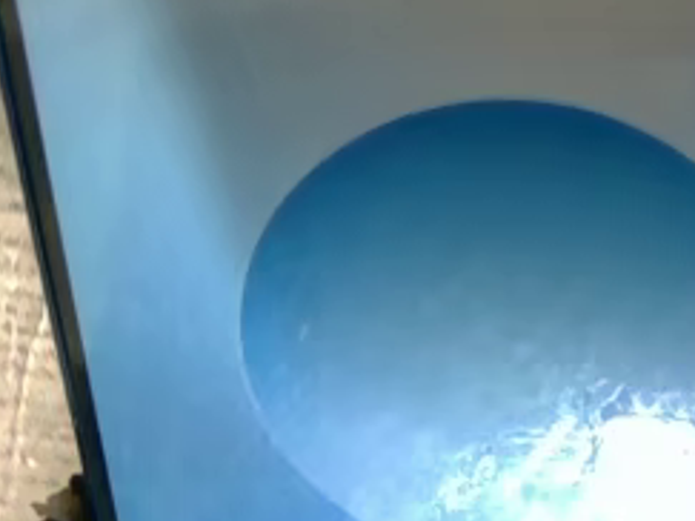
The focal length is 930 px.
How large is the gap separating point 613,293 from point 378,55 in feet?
0.082

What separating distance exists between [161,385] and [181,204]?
0.058 feet

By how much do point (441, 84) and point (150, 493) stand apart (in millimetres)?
49

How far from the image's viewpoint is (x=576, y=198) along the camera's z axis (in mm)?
66

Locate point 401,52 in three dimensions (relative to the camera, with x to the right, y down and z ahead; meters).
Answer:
(0.004, -0.014, 0.064)

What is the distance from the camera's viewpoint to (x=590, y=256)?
0.068 meters

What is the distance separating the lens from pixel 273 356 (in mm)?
79

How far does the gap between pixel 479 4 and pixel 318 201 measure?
0.019 m

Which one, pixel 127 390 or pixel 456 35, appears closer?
pixel 456 35

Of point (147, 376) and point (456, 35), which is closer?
point (456, 35)

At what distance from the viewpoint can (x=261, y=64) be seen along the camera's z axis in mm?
67

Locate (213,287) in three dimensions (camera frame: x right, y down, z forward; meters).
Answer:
(-0.010, 0.002, 0.077)

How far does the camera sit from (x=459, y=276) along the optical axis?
0.235 ft

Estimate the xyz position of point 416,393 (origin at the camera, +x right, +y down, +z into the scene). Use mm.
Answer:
(6, 11, 78)

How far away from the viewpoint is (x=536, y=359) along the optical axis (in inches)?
2.90

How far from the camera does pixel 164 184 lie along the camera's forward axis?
0.074 meters

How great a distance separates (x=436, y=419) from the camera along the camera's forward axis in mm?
78

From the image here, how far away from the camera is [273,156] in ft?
0.230
